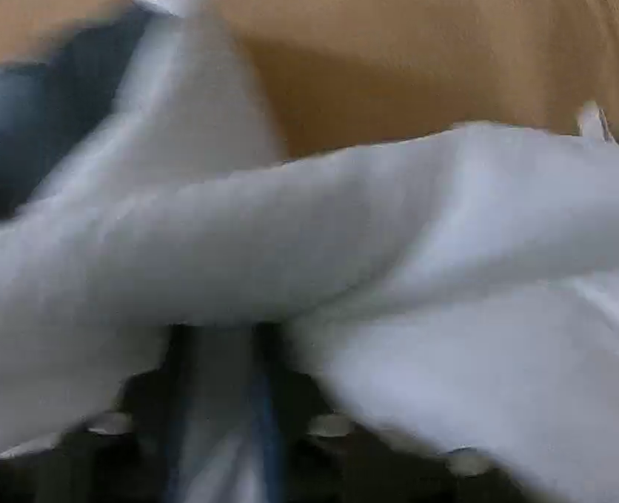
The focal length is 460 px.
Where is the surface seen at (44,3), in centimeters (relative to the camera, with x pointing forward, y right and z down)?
(19.8, -14.5, -14.2)

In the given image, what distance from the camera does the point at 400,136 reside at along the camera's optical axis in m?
0.17

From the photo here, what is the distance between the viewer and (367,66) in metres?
0.18

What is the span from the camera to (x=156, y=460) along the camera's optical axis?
67 millimetres

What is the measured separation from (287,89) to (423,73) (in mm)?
57

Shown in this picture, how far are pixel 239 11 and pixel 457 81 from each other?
10.2 centimetres

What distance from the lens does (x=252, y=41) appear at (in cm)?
18.2

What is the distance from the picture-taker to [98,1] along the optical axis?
0.19 m

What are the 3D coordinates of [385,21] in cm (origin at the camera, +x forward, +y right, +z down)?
(18.0, 3.7, -9.9)

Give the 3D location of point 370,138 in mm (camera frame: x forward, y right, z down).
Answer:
(169, 24, -42)

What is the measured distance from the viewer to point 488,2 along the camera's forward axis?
0.18 meters

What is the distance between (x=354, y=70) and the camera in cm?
17.6

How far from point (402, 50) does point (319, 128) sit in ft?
0.17

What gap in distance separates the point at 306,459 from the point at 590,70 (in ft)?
0.67

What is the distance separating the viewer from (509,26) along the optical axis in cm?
17.8

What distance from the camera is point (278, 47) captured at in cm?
18.1
